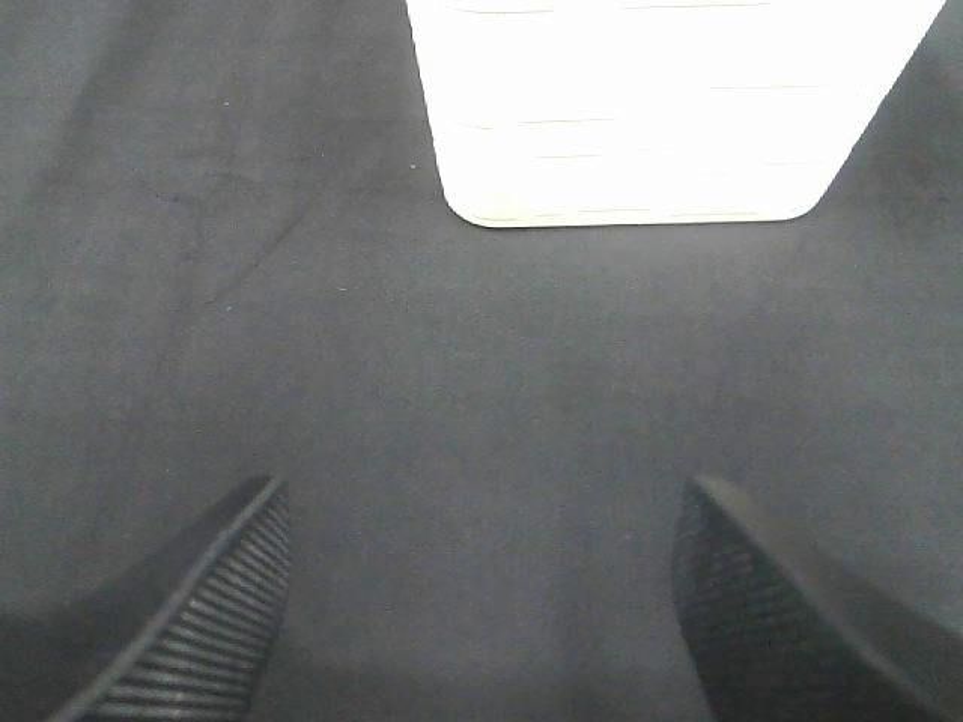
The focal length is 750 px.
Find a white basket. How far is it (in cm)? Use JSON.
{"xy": [664, 119], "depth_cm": 35.1}
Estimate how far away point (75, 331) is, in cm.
39.4
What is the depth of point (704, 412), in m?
0.362
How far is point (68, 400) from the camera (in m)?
0.372
